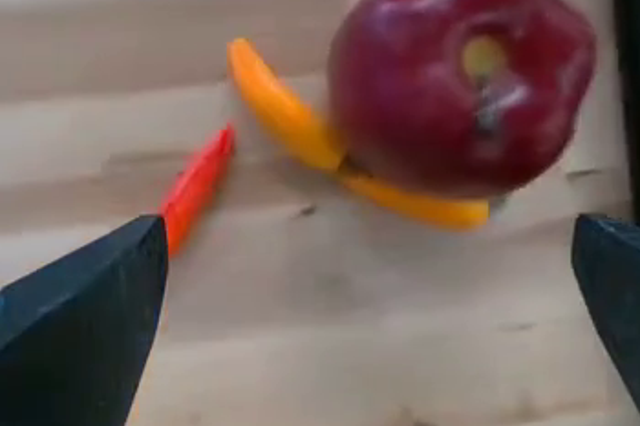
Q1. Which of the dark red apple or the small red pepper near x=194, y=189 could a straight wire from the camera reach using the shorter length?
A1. the dark red apple

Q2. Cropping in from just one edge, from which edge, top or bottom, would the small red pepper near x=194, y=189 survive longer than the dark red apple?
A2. top

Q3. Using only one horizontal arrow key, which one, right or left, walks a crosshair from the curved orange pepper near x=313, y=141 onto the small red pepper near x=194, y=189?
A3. left

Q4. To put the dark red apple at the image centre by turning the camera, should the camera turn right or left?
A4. right

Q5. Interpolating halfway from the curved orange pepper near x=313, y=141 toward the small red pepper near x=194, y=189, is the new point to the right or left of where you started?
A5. left

